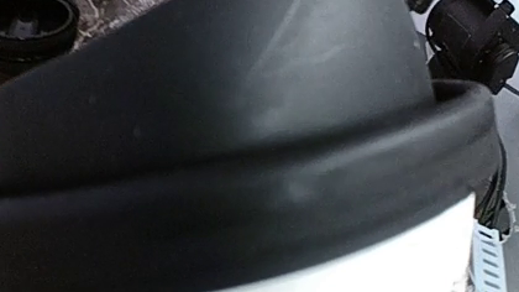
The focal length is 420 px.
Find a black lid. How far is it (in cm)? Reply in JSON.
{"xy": [256, 131], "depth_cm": 3.7}
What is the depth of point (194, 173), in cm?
3.4
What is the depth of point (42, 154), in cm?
4.1
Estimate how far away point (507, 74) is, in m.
0.325
